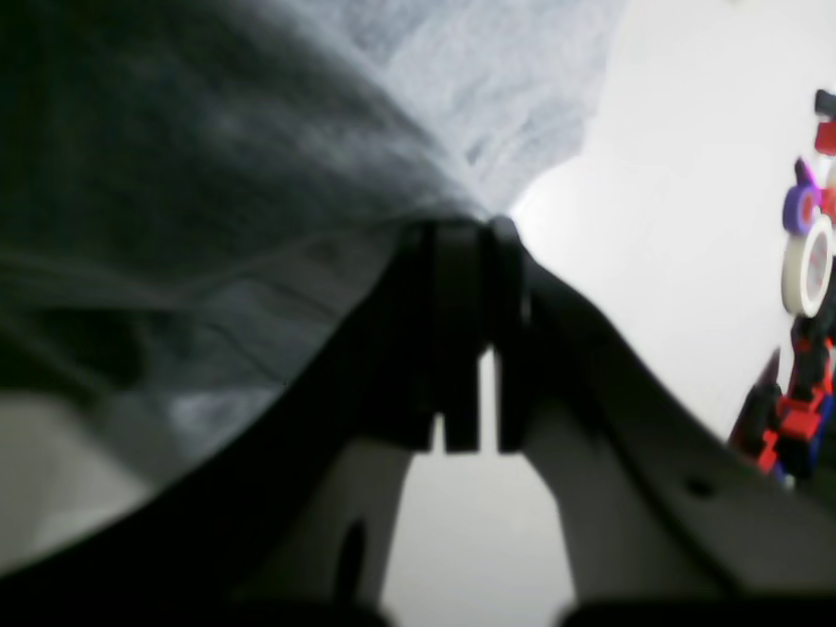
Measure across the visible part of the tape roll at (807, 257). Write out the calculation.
Actual size ≈ 10.7 cm
Edges: (799, 314), (815, 218)
Size in pixels = √((815 − 799)² + (314 − 218)²) = 97 px
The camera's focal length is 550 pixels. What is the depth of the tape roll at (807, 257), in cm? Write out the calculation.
Depth = focal length × actual size ÷ size in pixels = 550 × 10.7 ÷ 97 = 60.7 cm
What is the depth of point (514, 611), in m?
0.327
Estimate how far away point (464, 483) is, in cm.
28.0
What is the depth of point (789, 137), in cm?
56.0
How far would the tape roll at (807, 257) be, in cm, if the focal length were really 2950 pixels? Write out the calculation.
Depth = focal length × actual size ÷ size in pixels = 2950 × 10.7 ÷ 97 = 325.4 cm
